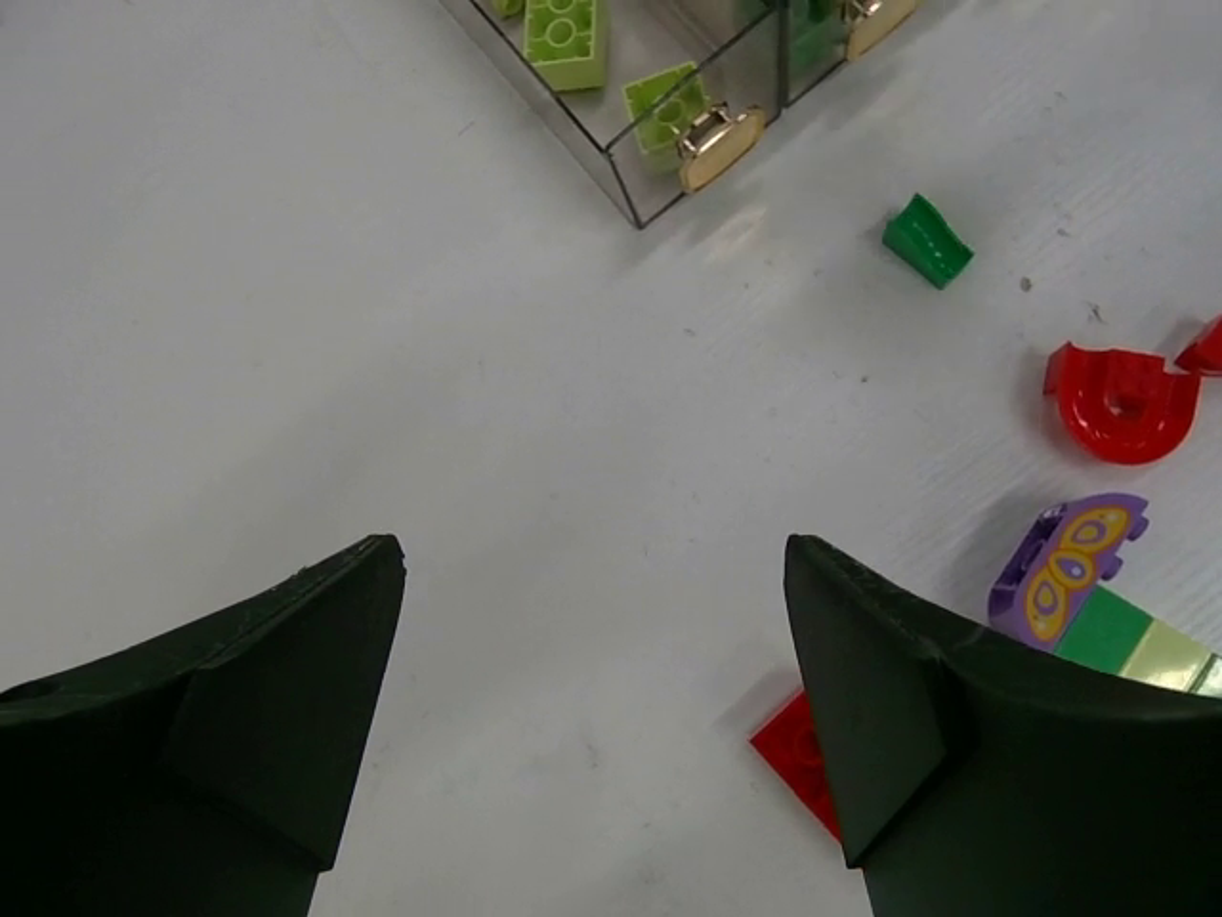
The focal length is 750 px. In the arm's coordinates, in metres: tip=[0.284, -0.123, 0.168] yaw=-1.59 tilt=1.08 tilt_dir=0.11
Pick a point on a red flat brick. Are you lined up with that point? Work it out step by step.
Red flat brick: pixel (800, 747)
Where the gripper would land, going straight down: (691, 576)
Gap right in the picture ~ 0.040 m
Gap up in the picture ~ -0.061 m
Picture right, in the arm's axes = (cos(yaw), sin(yaw)) = (cos(-1.59), sin(-1.59)) = (-0.019, -1.000)
Picture up, in the arm's axes = (-sin(yaw), cos(yaw)) = (1.000, -0.019)
Move = gap right * picture right + gap up * picture up = 0.040 * (-0.019, -1.000) + (-0.061) * (1.000, -0.019) = (-0.062, -0.039) m
New position = tip + move = (0.284, -0.123) + (-0.062, -0.039) = (0.222, -0.162) m
Length of the move = sqrt((-0.062)**2 + (-0.039)**2) = 0.073 m
Lined up (within 0.02 m)? 0.073 >= 0.02, so no
